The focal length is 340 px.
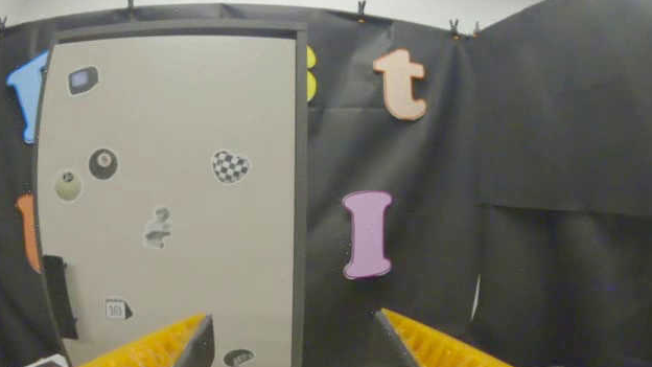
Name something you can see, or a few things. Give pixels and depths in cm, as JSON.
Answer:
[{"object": "tall shoe cabinet", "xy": [175, 234], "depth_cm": 39.6}, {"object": "dark handle", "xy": [59, 297], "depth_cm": 34.6}]

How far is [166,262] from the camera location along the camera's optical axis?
0.393 m

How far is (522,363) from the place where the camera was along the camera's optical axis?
77.7cm

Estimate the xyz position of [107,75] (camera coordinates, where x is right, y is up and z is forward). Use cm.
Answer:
(-29.9, 17.6, 37.3)

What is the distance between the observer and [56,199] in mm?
354

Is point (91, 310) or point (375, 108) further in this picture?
point (375, 108)

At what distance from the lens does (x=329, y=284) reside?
0.966 meters

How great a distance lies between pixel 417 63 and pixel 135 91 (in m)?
0.940

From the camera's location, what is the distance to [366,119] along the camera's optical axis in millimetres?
998

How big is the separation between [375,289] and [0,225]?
48.86 inches

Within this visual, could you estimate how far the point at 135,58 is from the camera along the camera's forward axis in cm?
38.3

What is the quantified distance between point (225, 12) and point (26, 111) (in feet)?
2.509

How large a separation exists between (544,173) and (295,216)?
0.746 metres

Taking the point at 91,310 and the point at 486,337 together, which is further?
the point at 486,337

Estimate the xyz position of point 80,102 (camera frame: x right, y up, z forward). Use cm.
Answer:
(-33.6, 13.2, 36.4)

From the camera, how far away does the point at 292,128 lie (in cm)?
43.0

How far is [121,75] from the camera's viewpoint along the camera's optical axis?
378 mm

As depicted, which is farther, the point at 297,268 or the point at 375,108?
the point at 375,108
